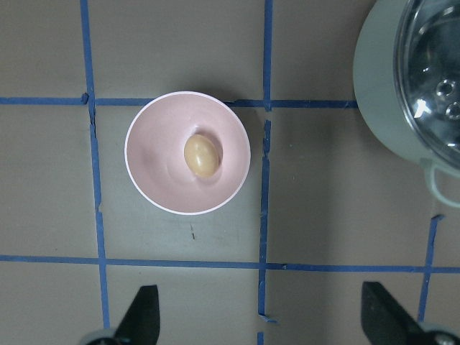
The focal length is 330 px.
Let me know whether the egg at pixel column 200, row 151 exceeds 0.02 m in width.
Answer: yep
